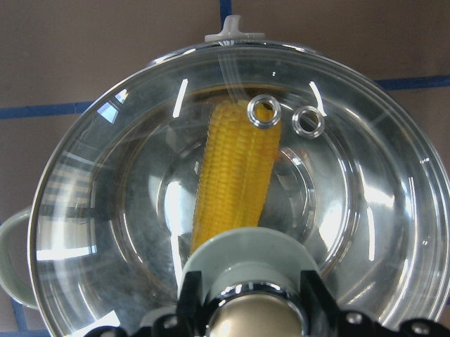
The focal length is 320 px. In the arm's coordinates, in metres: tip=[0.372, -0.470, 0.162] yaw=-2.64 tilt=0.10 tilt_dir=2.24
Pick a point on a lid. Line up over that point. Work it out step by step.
Lid: at (358, 189)
Where the gripper would land: (251, 288)
Gap right in the picture ~ 0.088 m
Gap up in the picture ~ 0.026 m
Picture right, in the arm's axes = (cos(yaw), sin(yaw)) = (cos(-2.64), sin(-2.64)) = (-0.877, -0.481)
Picture up, in the arm's axes = (-sin(yaw), cos(yaw)) = (0.481, -0.877)
Move = gap right * picture right + gap up * picture up = 0.088 * (-0.877, -0.481) + 0.026 * (0.481, -0.877) = (-0.065, -0.065) m
Goal = tip + move = (0.372, -0.470) + (-0.065, -0.065) = (0.307, -0.535) m
Distance to move = sqrt((-0.065)**2 + (-0.065)**2) = 0.092 m
Lined up before moving (within 0.02 m)? 0.092 >= 0.02, so no
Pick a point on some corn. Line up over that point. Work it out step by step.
Corn: at (241, 151)
Where the gripper would land: (251, 288)
Gap right in the picture ~ 0.000 m
Gap up in the picture ~ 0.060 m
Picture right, in the arm's axes = (cos(yaw), sin(yaw)) = (cos(-2.64), sin(-2.64)) = (-0.877, -0.481)
Picture up, in the arm's axes = (-sin(yaw), cos(yaw)) = (0.481, -0.877)
Move = gap right * picture right + gap up * picture up = 0.000 * (-0.877, -0.481) + 0.060 * (0.481, -0.877) = (0.029, -0.053) m
Goal = tip + move = (0.372, -0.470) + (0.029, -0.053) = (0.401, -0.523) m
Distance to move = sqrt(0.029**2 + (-0.053)**2) = 0.060 m
Lined up before moving (within 0.02 m)? 0.060 >= 0.02, so no
